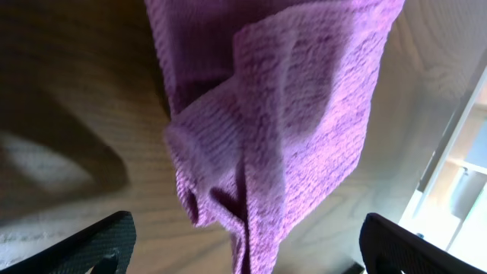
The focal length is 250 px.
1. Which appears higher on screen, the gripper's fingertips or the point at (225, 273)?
the gripper's fingertips
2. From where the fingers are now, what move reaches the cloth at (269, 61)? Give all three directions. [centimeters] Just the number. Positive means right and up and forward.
0.8, 6.1, 0.1
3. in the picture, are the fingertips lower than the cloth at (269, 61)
yes
